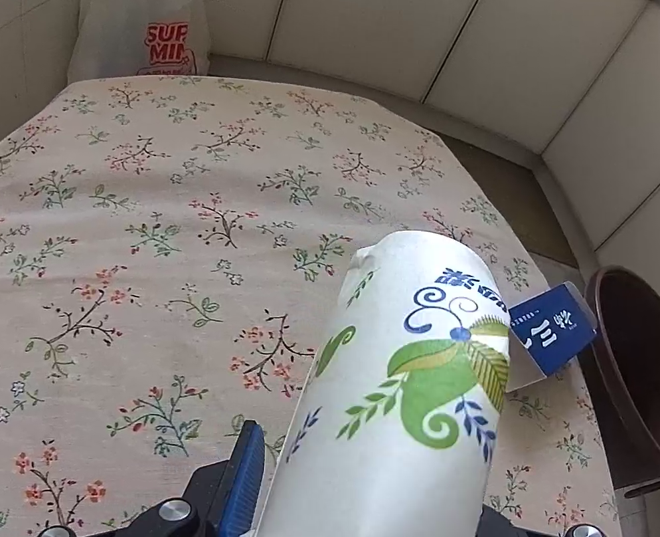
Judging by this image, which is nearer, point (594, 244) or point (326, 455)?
point (326, 455)

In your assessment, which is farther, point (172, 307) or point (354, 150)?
point (354, 150)

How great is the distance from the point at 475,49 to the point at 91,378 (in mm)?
1024

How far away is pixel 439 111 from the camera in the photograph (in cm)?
102.2

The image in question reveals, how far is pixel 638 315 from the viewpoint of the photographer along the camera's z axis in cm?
43.9

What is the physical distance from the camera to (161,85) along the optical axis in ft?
1.315

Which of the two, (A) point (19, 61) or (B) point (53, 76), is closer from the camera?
(A) point (19, 61)

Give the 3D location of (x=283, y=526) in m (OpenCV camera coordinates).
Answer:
(-0.008, 0.045, 0.061)

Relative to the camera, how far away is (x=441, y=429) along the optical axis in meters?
0.067

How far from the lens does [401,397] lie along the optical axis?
7.1 centimetres

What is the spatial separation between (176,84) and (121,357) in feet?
1.086

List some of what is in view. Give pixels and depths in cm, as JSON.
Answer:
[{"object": "white plastic bag", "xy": [143, 19], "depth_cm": 59.5}, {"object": "blue carton", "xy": [555, 331], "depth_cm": 27.5}, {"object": "brown trash bin", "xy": [654, 372], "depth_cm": 42.7}, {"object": "tabletop", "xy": [76, 306], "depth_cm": 22.0}, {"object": "white paper cup", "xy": [395, 417], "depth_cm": 6.9}]

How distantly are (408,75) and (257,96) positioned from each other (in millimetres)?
645

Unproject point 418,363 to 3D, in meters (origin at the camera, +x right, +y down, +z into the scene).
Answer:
(0.017, 0.018, 0.076)

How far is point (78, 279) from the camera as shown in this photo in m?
0.231

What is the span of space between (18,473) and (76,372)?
2.71 inches

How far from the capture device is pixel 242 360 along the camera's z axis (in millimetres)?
233

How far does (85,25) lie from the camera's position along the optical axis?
573 mm
